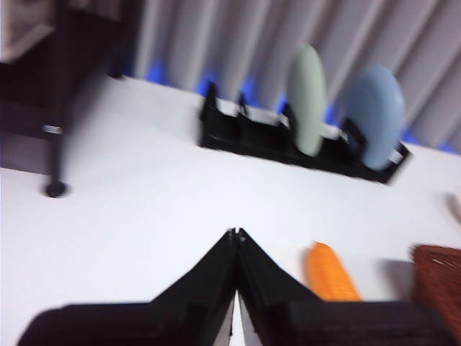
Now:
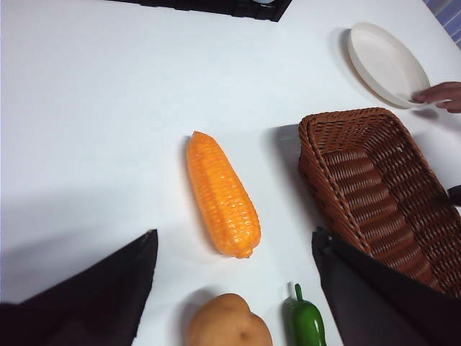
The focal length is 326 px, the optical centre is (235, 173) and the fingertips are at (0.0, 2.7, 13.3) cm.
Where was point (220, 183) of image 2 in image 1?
[336, 277]
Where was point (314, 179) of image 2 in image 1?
[430, 304]
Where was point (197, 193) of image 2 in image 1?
[315, 283]
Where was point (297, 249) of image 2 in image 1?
out of view
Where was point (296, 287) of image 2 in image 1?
out of view
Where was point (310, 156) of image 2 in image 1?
[425, 281]
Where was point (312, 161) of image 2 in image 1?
[428, 287]
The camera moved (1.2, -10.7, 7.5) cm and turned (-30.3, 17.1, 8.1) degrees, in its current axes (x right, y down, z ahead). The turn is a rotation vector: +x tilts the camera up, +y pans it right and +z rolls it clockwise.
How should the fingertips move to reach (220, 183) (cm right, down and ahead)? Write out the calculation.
Match in image 1: (336, 277)
Lens distortion: small
Corrected for the turn = (336, 277) rotated by (30.3, -17.1, -8.1) degrees = (234, 91)
Parallax in y = 91 - 183 = -92 px
Pixels from centre = 91 - 173 = -82 px
Depth = (focal length * move down - pixels from centre * move ahead) / parallax = (326 * (-10.7) - (-82) * 7.5) / (-92) = (-3488.2 - (-615)) / (-92) = -2873.2 / (-92) = 31.2 cm
Right of the camera = (x - centre x) * depth / focal length = (220 - 235) * 31.2 / 326 = -1.4 cm
Down from the camera = (y - centre y) * depth / focal length = (183 - 173) * 31.2 / 326 = 1.0 cm
Offset = (right, down, depth) - fingertips = (-1.4, 1.0, 31.2) - (0.0, 2.7, 13.3) = (-1.4, -1.7, 17.9) cm
Would the fingertips close on that exact spot? no
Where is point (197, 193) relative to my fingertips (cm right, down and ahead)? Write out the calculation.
Match in image 1: (315, 283)
Lens distortion: small
Corrected for the turn = (315, 283) rotated by (30.3, -17.1, -8.1) degrees = (215, 100)
Parallax in y = 100 - 193 = -93 px
Pixels from centre = 100 - 173 = -73 px
Depth = (focal length * move down - pixels from centre * move ahead) / parallax = (326 * (-10.7) - (-73) * 7.5) / (-93) = (-3488.2 - (-547.5)) / (-93) = -2940.7 / (-93) = 31.6 cm
Right of the camera = (x - centre x) * depth / focal length = (197 - 235) * 31.6 / 326 = -3.7 cm
Down from the camera = (y - centre y) * depth / focal length = (193 - 173) * 31.6 / 326 = 1.9 cm
Offset = (right, down, depth) - fingertips = (-3.7, 1.9, 31.6) - (0.0, 2.7, 13.3) = (-3.7, -0.8, 18.3) cm
Would the fingertips close on that exact spot? no
